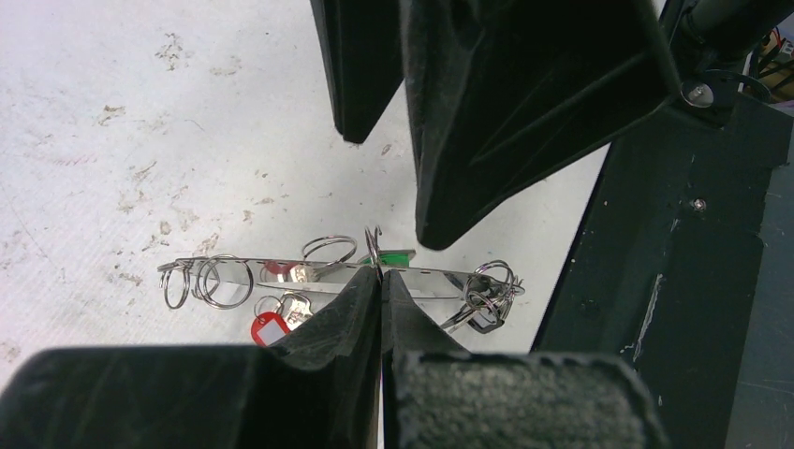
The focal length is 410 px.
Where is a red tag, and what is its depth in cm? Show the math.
Location: (269, 327)
Endpoints: (253, 338), (282, 318)
Apparent size = √((282 − 253)² + (338 − 318)²) = 35 px
True size ≈ 2.1 cm
Depth = focal length × true size ÷ apparent size = 410 × 2.1 ÷ 35 = 24.6 cm
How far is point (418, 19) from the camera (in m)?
0.083
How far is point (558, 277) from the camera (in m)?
0.291
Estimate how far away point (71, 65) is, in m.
0.312
